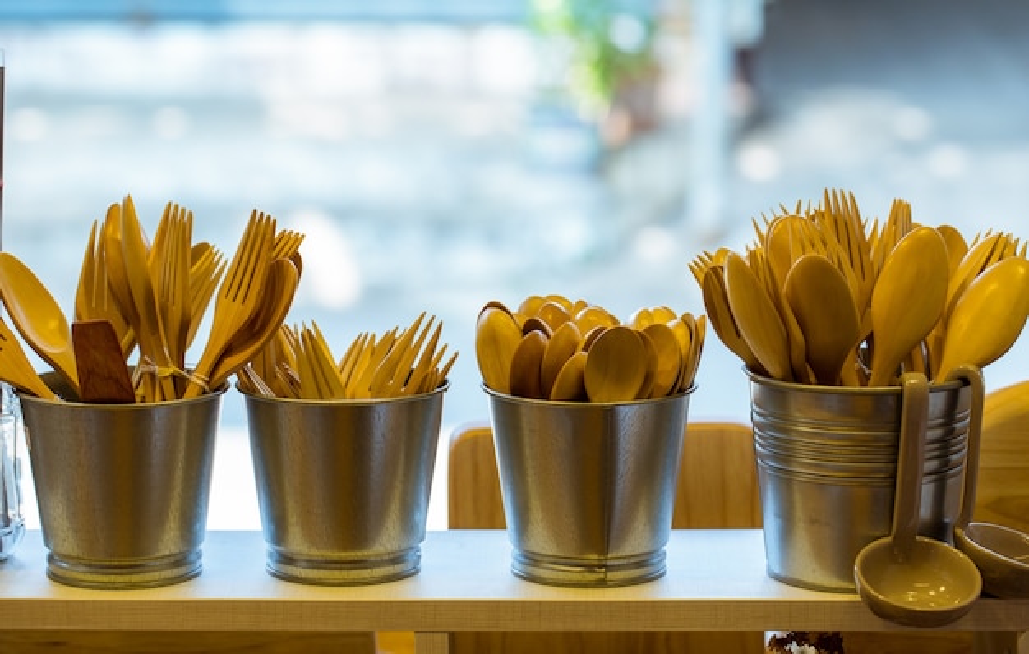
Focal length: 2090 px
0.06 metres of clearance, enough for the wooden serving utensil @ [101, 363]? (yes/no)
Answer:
Yes
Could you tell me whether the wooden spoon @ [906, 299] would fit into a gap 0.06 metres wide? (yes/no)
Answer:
Yes
